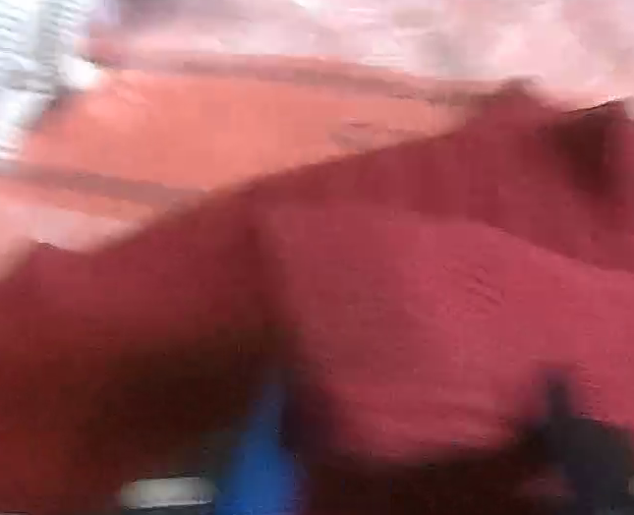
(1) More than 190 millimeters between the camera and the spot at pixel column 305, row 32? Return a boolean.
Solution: true
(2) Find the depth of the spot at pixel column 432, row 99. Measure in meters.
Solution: 0.314 meters
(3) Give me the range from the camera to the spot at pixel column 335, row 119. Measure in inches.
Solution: 12.2 inches
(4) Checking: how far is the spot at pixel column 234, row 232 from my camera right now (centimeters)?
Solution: 24.8 centimeters
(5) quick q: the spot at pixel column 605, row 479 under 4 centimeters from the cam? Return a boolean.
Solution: false
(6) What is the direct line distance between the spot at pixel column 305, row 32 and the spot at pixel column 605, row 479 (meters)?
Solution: 0.345 meters
